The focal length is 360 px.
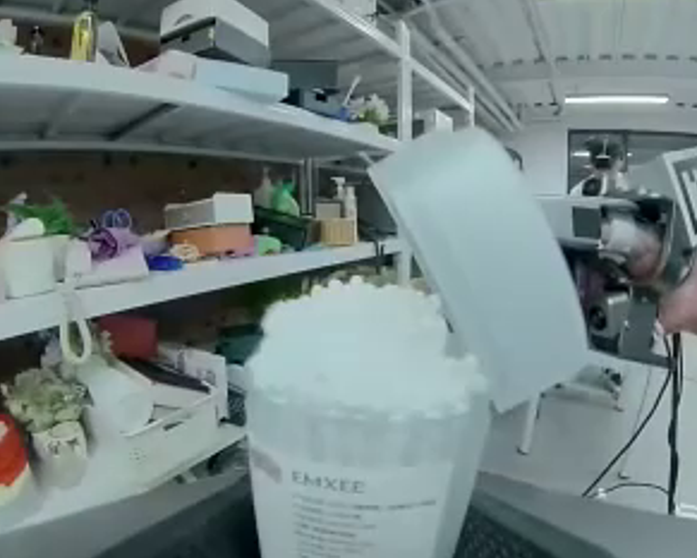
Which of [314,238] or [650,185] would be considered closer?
[650,185]

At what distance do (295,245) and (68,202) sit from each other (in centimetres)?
75.6

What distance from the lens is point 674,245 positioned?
18.0cm

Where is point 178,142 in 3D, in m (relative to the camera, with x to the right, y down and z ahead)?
(-0.611, -0.497, 1.202)

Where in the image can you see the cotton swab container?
(365, 484)

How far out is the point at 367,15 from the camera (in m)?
1.267

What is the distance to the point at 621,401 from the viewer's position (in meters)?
1.822

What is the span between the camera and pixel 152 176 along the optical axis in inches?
47.64

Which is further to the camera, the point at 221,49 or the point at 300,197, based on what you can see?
the point at 300,197

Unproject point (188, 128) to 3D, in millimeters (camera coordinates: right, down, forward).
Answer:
(-475, -451, 987)

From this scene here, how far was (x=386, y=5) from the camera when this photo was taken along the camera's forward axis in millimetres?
2173

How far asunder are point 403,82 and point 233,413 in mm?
1397

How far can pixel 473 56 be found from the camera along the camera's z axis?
3.419 m

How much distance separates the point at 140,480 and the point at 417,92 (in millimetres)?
2025

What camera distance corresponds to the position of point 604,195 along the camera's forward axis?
0.236m

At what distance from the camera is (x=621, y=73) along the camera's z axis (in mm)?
2947

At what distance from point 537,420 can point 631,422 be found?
569mm

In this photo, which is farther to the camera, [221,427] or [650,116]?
[650,116]
